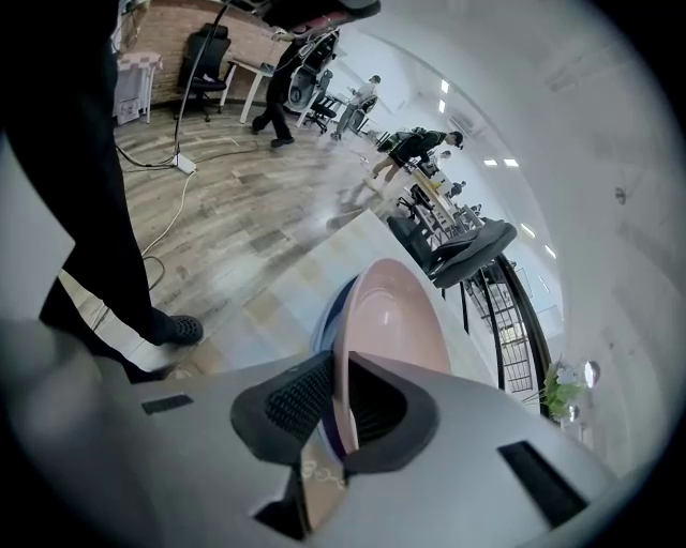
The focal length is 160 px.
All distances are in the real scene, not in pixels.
So how far is point column 351, row 155 from point column 474, row 284? Round it.
=> 4.0 m.
Find a pink plate and give the pixel.
=> column 391, row 311
Point column 285, row 162 closer than point column 397, row 317? (yes/no)
=> No.
